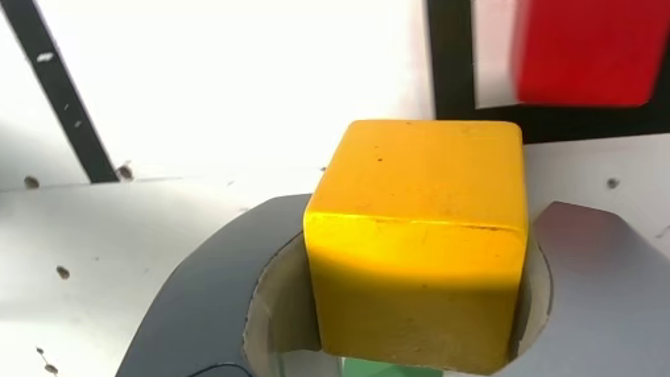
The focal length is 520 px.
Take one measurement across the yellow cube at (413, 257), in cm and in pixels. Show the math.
Physical size ≈ 5.4 cm
Endpoints: (411, 365), (417, 120)
Apparent size = sqrt((417 - 411)^2 + (365 - 120)^2) = 245 px
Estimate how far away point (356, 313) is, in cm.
10.5
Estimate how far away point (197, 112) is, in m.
0.244
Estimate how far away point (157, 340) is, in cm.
8.2
